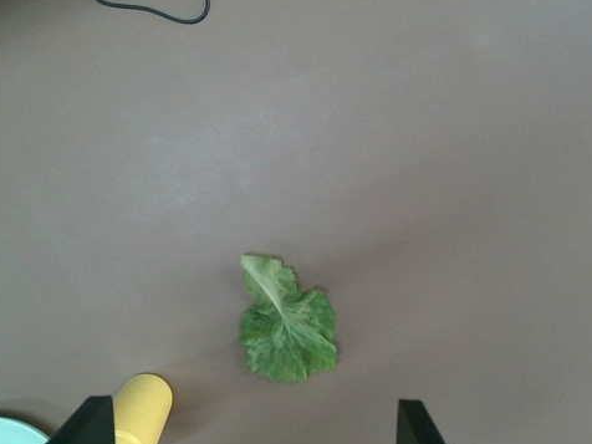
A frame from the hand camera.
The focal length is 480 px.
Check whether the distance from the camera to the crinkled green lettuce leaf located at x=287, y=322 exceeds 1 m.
no
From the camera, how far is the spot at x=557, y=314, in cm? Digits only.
59.7
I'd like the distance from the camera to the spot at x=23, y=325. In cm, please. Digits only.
56.4
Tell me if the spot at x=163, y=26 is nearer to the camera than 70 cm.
yes
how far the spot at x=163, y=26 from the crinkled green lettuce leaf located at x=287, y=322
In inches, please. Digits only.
14.4
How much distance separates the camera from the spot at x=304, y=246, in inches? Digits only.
22.6
